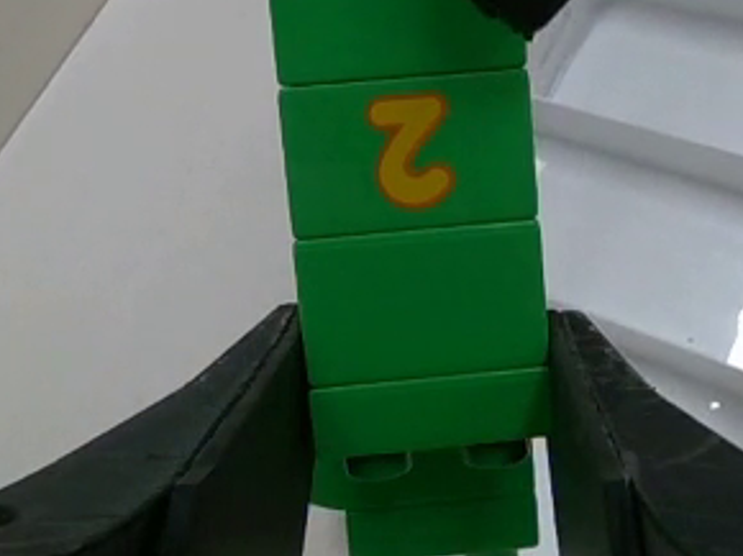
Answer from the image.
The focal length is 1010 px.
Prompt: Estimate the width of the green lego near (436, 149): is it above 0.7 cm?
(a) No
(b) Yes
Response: b

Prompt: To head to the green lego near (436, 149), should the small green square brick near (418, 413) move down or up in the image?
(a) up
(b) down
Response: a

